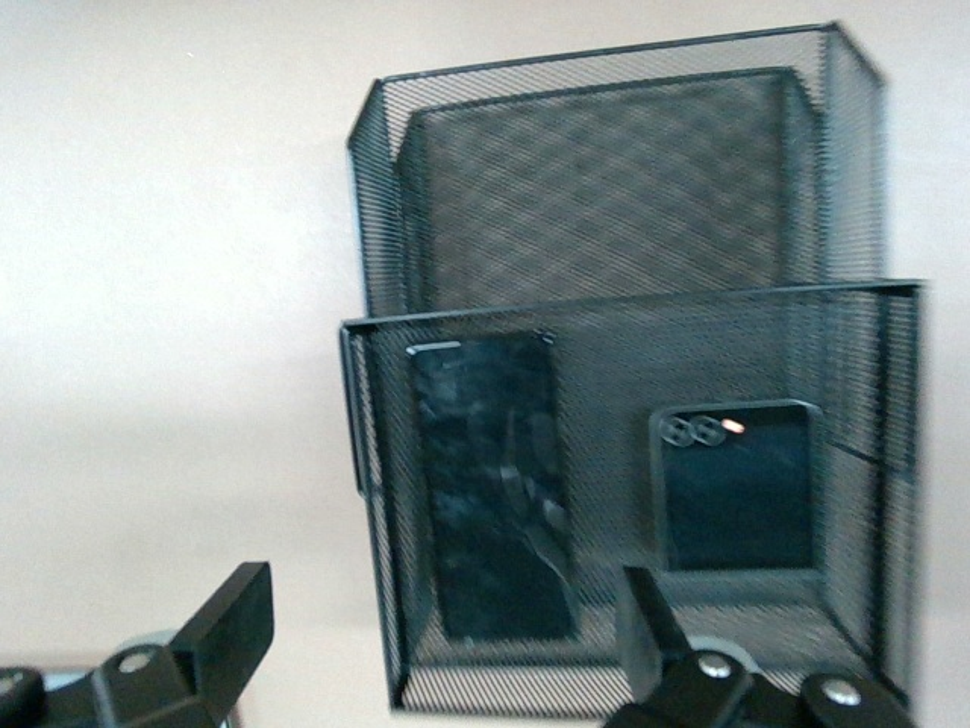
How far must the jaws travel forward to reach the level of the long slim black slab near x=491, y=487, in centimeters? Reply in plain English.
In the pointing direction, the distance still to close between the jaws and the long slim black slab near x=491, y=487 is 12.6 cm.
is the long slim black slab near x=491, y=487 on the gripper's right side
Yes
